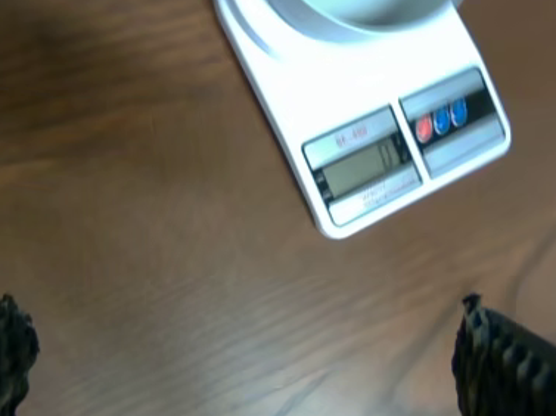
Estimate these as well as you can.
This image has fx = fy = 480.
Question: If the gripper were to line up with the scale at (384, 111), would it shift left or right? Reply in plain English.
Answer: Right, judging by the image.

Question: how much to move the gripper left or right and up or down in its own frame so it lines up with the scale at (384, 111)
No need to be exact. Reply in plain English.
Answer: Move 9 cm right and 3 cm down.

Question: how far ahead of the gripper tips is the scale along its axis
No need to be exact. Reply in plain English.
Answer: 21 cm ahead.

